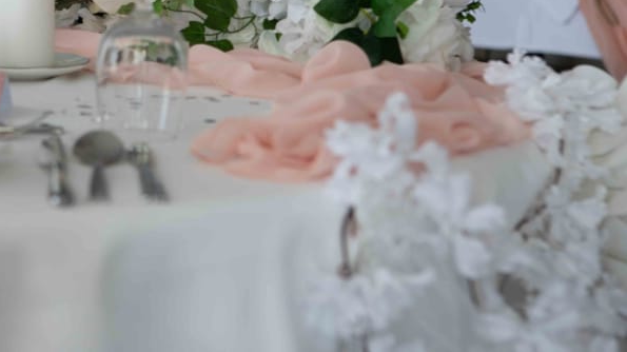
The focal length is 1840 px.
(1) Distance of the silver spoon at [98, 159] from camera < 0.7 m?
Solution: No
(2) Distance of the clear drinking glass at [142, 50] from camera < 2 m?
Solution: Yes
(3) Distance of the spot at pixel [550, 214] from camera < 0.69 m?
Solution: No
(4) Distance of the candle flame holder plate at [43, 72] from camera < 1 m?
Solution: No
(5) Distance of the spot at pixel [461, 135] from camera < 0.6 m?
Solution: No
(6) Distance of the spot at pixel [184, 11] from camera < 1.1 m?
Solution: No
